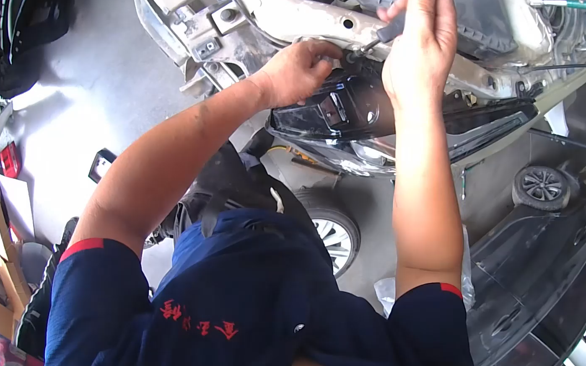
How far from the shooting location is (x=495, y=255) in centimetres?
139.7

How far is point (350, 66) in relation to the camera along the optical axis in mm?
374

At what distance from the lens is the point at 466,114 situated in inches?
15.41

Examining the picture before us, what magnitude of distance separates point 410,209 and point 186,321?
0.861ft

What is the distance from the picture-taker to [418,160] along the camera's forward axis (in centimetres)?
25.8

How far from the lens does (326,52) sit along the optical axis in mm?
341

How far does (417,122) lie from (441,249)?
163 millimetres

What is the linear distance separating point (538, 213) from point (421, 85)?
2210 mm

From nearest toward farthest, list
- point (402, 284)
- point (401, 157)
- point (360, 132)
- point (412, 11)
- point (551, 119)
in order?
1. point (412, 11)
2. point (401, 157)
3. point (402, 284)
4. point (360, 132)
5. point (551, 119)

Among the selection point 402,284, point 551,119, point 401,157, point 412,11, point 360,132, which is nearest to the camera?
point 412,11

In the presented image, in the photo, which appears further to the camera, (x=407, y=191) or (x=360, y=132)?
(x=360, y=132)

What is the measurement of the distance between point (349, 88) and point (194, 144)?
26.0 centimetres

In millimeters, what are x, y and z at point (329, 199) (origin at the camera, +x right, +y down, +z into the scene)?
(216, 101, 1533)

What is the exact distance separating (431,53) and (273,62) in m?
0.19

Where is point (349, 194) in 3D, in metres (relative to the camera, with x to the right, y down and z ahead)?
(0.361, 0.075, 1.605)

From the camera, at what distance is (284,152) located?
54.15 inches

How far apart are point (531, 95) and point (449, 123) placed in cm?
25.3

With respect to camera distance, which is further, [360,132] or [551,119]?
[551,119]

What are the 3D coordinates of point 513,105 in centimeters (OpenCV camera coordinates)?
(45.5, -17.2, 37.0)

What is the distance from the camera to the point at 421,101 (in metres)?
0.22

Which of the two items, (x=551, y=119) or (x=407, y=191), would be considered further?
(x=551, y=119)

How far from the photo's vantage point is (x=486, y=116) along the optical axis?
1.251ft

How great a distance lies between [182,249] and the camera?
0.47 meters
